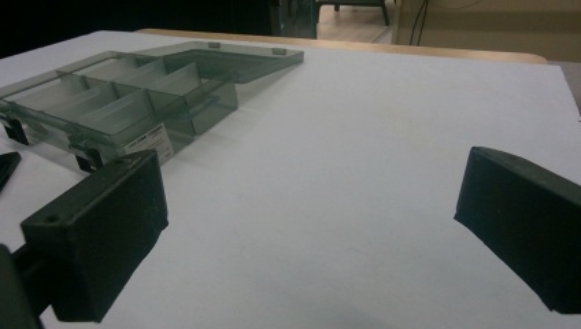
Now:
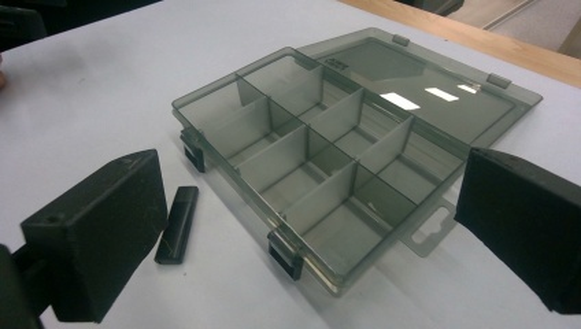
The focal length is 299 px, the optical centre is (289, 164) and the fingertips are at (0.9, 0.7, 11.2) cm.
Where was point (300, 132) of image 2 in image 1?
[106, 86]
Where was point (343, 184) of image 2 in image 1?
[145, 108]
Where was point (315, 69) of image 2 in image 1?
[126, 57]
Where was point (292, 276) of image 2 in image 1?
[90, 169]
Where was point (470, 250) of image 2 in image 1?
[247, 132]
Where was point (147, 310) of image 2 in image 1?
out of view
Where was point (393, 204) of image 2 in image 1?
[169, 103]
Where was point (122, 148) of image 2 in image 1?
out of view
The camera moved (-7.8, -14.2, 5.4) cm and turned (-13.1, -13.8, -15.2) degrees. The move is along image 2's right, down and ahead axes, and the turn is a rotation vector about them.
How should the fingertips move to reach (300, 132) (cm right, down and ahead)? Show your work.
Same point in image 1: (106, 86)
Lens distortion: small
Corrected for the turn = (106, 86) rotated by (13.1, 13.8, 15.2) degrees = (215, -17)
Disparity in y = -17 - 132 = -149 px
Pixels from centre = -17 - 164 = -181 px
Depth = (focal length * move down - pixels from centre * move ahead) / disparity = (299 * (-14.2) - (-181) * 5.4) / (-149) = (-4245.8 - (-977.4)) / (-149) = -3268.4 / (-149) = 21.9 cm
Right of the camera = (x - centre x) * depth / focal length = (300 - 289) * 21.9 / 299 = 0.8 cm
Down from the camera = (y - centre y) * depth / focal length = (132 - 164) * 21.9 / 299 = -2.3 cm
Offset = (right, down, depth) - fingertips = (0.8, -2.3, 21.9) - (0.9, 0.7, 11.2) = (-0.1, -3.0, 10.7) cm
Between the fingers? no
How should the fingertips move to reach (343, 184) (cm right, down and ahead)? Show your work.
Same point in image 1: (145, 108)
Lens distortion: small
Corrected for the turn = (145, 108) rotated by (13.1, 13.8, 15.2) degrees = (246, 13)
Disparity in y = 13 - 184 = -171 px
Pixels from centre = 13 - 164 = -151 px
Depth = (focal length * move down - pixels from centre * move ahead) / disparity = (299 * (-14.2) - (-151) * 5.4) / (-171) = (-4245.8 - (-815.4)) / (-171) = -3430.4 / (-171) = 20.1 cm
Right of the camera = (x - centre x) * depth / focal length = (343 - 289) * 20.1 / 299 = 3.6 cm
Down from the camera = (y - centre y) * depth / focal length = (184 - 164) * 20.1 / 299 = 1.3 cm
Offset = (right, down, depth) - fingertips = (3.6, 1.3, 20.1) - (0.9, 0.7, 11.2) = (2.7, 0.6, 8.9) cm
Between the fingers? no
